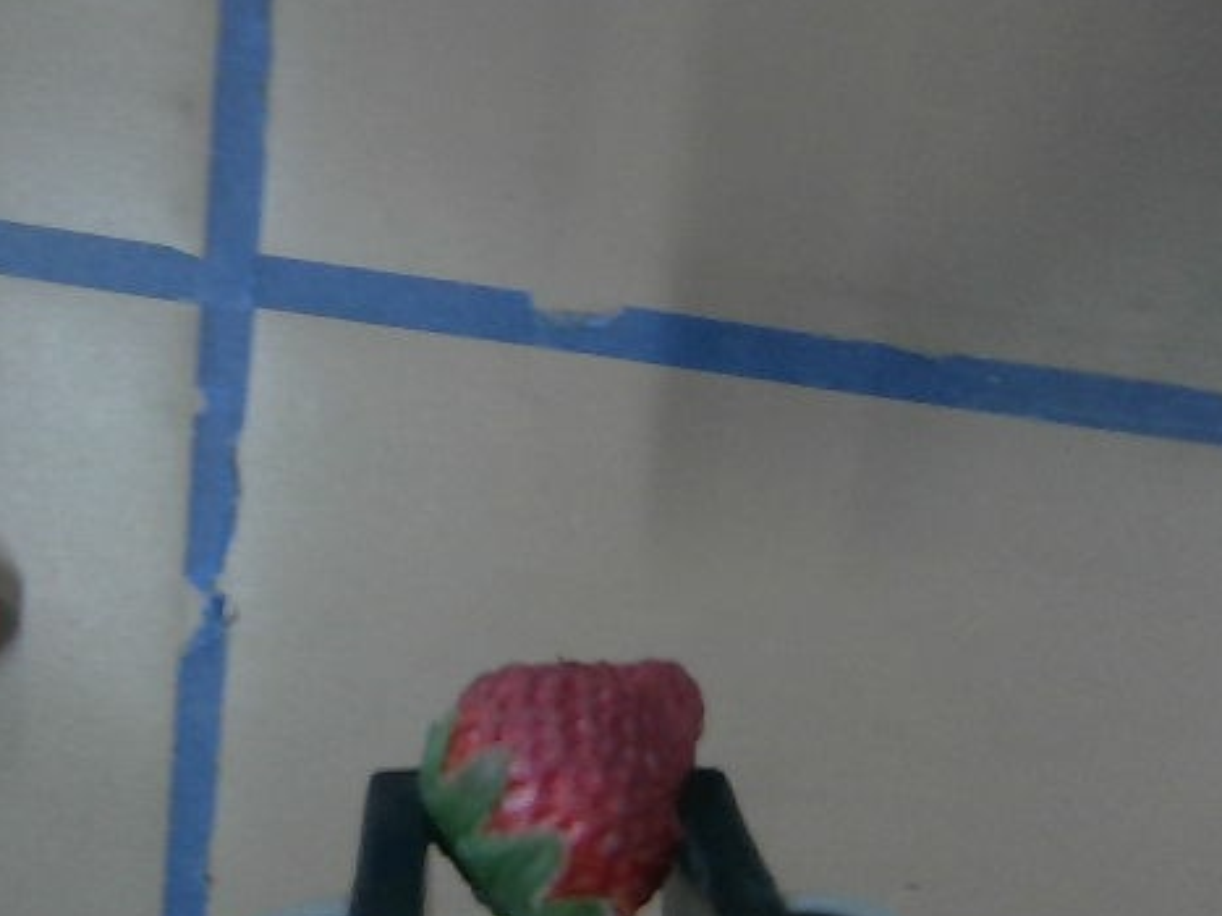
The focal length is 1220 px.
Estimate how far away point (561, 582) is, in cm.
23.3
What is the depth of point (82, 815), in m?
0.26
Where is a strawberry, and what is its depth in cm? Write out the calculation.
Position in the image: (558, 765)
Edges: (423, 772), (679, 824)
Apparent size = √((679 - 423)² + (824 - 772)²) = 261 px
Physical size ≈ 3.1 cm
Depth = focal length × physical size / apparent size = 1220 × 3.1 / 261 = 14.5 cm
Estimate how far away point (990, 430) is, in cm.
21.9
